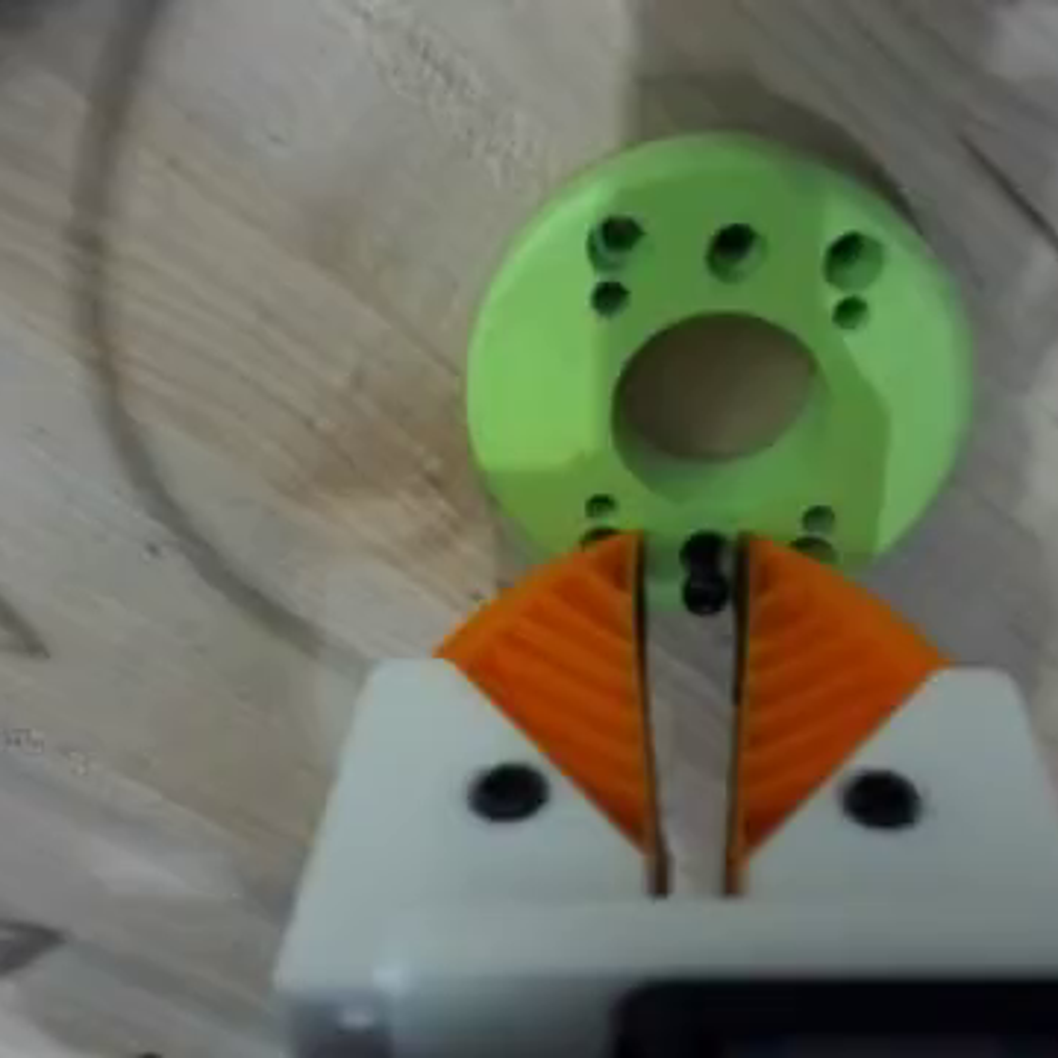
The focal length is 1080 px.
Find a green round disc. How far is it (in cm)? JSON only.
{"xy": [709, 224], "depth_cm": 17.0}
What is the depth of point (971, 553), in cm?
22.6
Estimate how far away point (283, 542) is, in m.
0.223
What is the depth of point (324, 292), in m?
0.196
